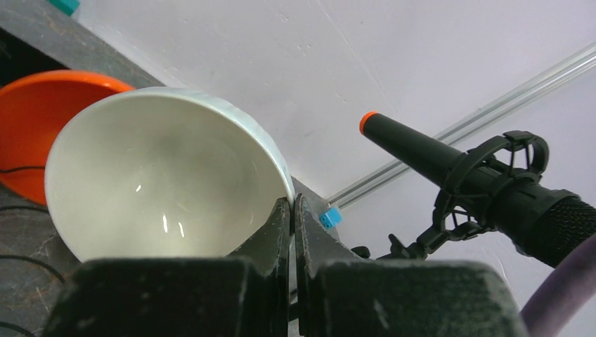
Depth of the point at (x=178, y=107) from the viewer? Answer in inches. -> ~6.1 inches
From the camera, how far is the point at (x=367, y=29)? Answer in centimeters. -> ~45.9 centimeters
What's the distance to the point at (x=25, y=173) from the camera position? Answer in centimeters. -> ~20.3 centimeters
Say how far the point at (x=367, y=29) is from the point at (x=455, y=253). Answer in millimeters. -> ~408 millimeters
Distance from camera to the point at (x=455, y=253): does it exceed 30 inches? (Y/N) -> N
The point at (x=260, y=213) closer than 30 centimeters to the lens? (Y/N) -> Y
